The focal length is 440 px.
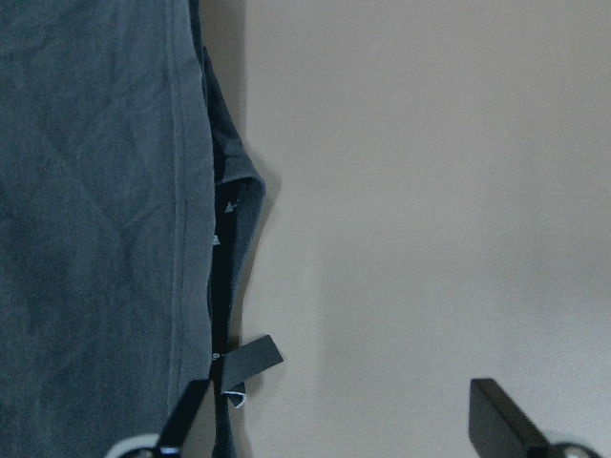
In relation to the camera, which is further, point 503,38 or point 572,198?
point 503,38

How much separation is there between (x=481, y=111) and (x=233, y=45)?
174mm

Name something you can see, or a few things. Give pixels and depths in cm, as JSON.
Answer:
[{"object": "layered hem", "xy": [224, 286], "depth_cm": 23.4}]

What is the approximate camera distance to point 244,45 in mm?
302

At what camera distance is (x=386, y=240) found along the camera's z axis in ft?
0.845

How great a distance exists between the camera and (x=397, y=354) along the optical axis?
9.20 inches

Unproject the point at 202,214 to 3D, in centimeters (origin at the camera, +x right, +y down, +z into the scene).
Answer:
(-5.3, -0.7, 22.5)

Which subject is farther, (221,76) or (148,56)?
(221,76)

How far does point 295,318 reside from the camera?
0.237m

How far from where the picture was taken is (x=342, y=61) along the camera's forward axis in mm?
303

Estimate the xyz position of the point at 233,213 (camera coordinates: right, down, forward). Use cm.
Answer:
(-4.1, -0.8, 24.6)

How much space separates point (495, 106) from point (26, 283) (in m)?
0.300

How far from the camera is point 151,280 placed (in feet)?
0.725

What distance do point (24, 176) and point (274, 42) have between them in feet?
0.581

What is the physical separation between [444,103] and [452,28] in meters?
0.069

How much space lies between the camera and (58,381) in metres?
0.209

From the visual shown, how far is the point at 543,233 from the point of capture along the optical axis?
26.5cm

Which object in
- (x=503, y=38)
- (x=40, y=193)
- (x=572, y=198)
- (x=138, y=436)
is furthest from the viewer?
(x=503, y=38)
